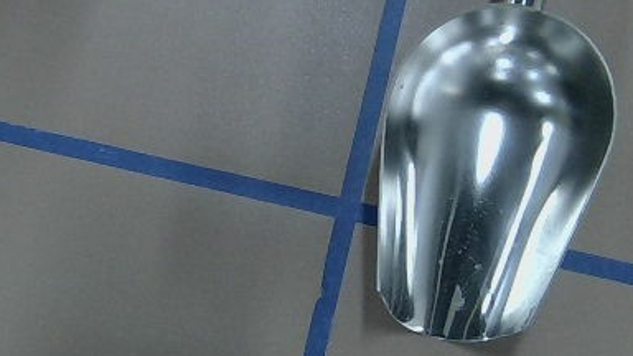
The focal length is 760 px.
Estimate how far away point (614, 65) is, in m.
0.362
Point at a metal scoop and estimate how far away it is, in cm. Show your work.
Location: (500, 126)
Opposite edges: (398, 74), (613, 102)
Span in pixels = sqrt((613 - 398)^2 + (102 - 74)^2) = 217 px
Real span: about 9.0 cm
Distance from the camera = focal length * real span / span in pixels = 760 * 9.0 / 217 = 31.5 cm
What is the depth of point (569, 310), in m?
0.349
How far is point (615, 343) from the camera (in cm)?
34.6
